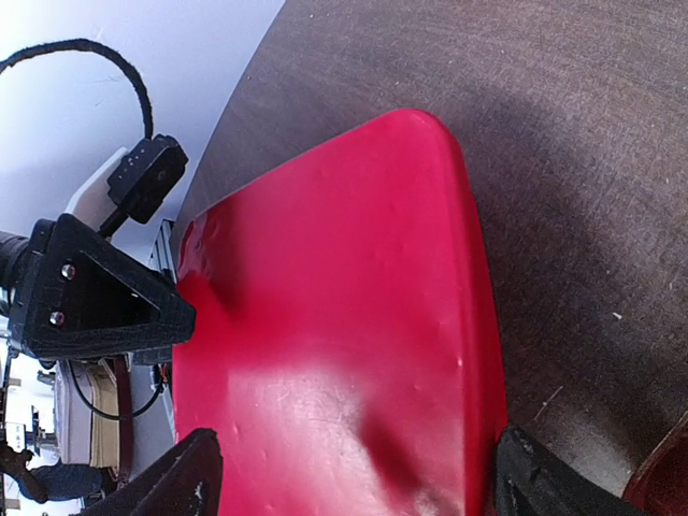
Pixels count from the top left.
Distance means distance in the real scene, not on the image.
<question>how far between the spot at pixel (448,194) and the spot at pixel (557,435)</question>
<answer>0.105 m.</answer>
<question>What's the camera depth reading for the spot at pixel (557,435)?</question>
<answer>0.117 m.</answer>
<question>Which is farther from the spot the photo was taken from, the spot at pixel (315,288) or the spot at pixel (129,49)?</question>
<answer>The spot at pixel (129,49).</answer>
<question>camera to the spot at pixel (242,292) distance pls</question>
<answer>0.169 m.</answer>
